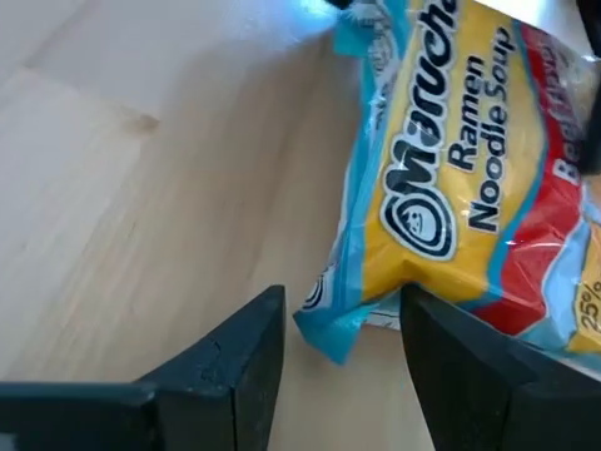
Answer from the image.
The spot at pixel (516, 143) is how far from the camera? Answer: 4.8 inches, roughly.
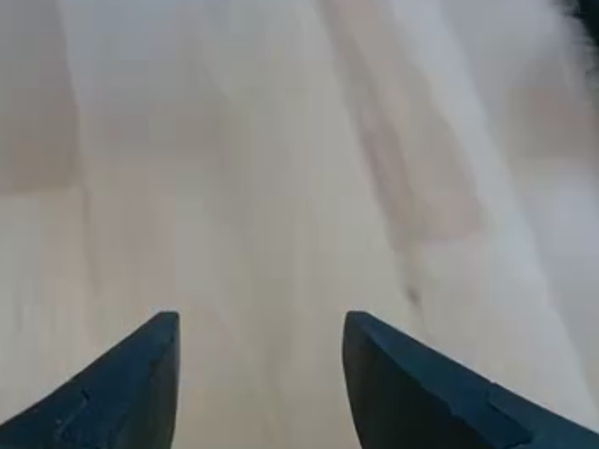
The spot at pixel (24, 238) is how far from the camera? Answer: 6.3 inches, roughly.
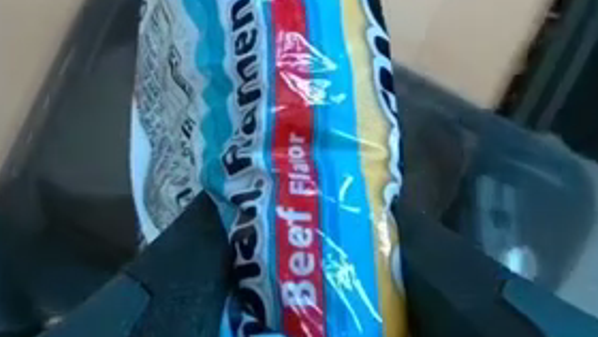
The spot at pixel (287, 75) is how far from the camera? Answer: 3.5 inches, roughly.
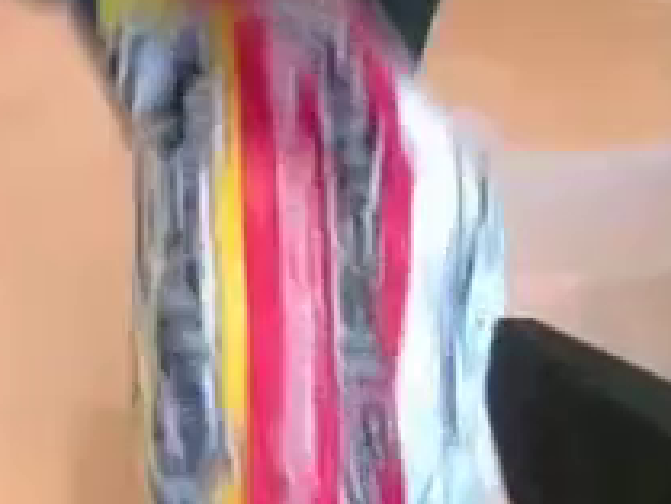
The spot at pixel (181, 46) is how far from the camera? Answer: 5.5 inches, roughly.
